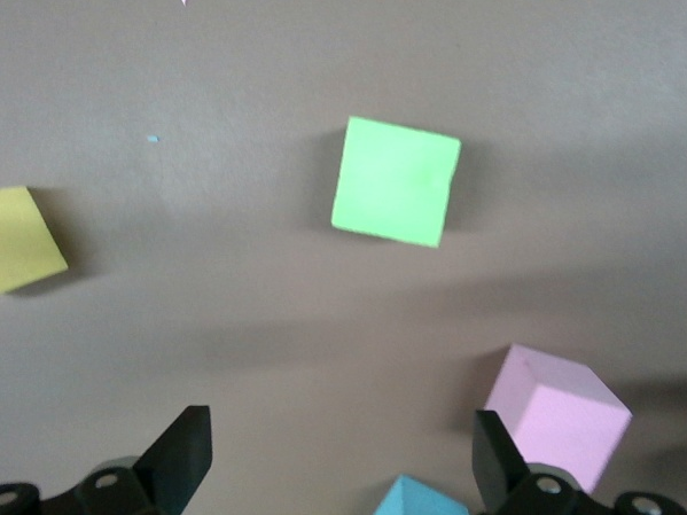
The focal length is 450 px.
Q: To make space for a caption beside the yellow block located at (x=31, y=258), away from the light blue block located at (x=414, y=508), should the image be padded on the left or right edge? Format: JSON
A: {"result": "left"}
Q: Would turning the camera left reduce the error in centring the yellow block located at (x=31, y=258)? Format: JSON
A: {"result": "yes"}
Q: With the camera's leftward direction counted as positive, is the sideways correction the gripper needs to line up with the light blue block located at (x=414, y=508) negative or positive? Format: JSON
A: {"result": "negative"}
